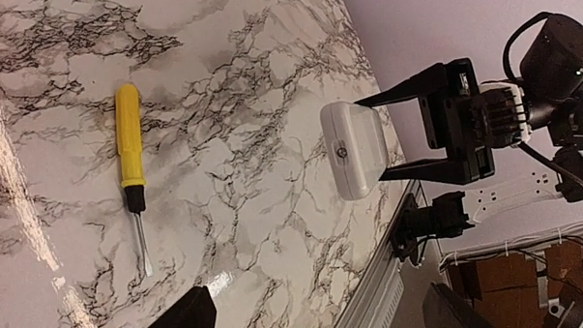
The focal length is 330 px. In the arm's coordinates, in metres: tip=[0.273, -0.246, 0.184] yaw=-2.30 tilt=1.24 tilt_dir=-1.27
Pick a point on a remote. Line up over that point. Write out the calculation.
Remote: at (355, 148)
Where the gripper would land: (110, 287)
Error right in the image ≈ 0.045 m
Error up in the image ≈ 0.076 m
Image right, in the arm's axes = (cos(yaw), sin(yaw)) = (cos(-2.30), sin(-2.30)) = (-0.666, -0.746)
Image up, in the arm's axes = (-sin(yaw), cos(yaw)) = (0.746, -0.666)
Move = error right × image right + error up × image up = 0.045 × (-0.666, -0.746) + 0.076 × (0.746, -0.666) = (0.027, -0.084) m
Goal = tip + move = (0.273, -0.246) + (0.027, -0.084) = (0.300, -0.330) m
Length of the move = √(0.027² + (-0.084)²) = 0.088 m
Lined up before moving (within 0.02 m)? 0.088 ≥ 0.02, so no
